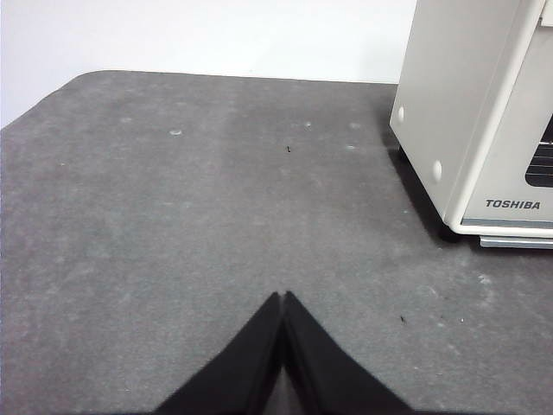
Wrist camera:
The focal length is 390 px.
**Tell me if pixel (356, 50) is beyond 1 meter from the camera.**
Nope

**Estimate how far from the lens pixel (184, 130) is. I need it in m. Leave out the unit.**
0.503

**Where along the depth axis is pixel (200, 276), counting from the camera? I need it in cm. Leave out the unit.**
29.3

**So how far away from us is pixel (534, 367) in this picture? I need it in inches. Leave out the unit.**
9.6

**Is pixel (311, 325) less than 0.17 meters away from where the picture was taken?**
Yep

